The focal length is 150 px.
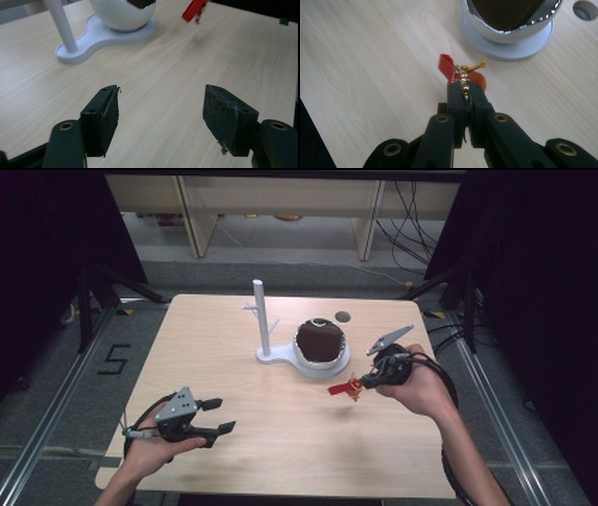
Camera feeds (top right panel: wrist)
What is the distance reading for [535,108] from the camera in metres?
0.25

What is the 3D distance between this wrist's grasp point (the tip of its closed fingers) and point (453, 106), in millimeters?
32

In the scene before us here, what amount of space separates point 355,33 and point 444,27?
16.5 cm

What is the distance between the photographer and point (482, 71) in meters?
0.26

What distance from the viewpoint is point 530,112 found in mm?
245

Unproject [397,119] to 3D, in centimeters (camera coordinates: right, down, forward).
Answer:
(-8.0, 5.7, 24.0)

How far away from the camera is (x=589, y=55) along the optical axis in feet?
0.89

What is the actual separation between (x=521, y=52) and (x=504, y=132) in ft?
0.74

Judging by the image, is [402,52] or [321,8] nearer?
[402,52]

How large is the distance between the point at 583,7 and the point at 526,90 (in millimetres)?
225

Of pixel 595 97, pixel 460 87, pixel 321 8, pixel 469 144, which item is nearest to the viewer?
pixel 460 87

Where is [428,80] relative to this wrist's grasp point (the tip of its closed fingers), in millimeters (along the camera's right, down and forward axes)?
(-43, -13, 145)

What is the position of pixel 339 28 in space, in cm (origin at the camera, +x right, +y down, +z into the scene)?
(-20.3, -10.4, 28.2)

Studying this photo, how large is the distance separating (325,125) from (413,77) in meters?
0.15

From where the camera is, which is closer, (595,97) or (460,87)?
(460,87)

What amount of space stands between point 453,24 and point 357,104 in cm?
21.7

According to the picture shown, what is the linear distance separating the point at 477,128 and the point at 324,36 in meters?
0.33

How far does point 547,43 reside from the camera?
277 mm

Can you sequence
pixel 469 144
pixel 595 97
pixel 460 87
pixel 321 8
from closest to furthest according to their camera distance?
1. pixel 460 87
2. pixel 469 144
3. pixel 595 97
4. pixel 321 8

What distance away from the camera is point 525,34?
20.3cm

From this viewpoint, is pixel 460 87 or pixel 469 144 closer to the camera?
pixel 460 87

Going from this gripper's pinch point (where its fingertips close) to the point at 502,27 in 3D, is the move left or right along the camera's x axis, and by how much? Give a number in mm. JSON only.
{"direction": "right", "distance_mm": 62}

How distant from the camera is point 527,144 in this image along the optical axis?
5.6cm

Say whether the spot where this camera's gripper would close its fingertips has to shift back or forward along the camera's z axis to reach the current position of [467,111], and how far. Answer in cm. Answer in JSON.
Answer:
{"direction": "back", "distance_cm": 2.8}

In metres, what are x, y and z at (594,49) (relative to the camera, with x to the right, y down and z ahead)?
(0.263, -0.063, 0.275)

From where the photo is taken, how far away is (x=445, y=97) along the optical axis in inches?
9.84

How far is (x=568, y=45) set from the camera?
0.908ft
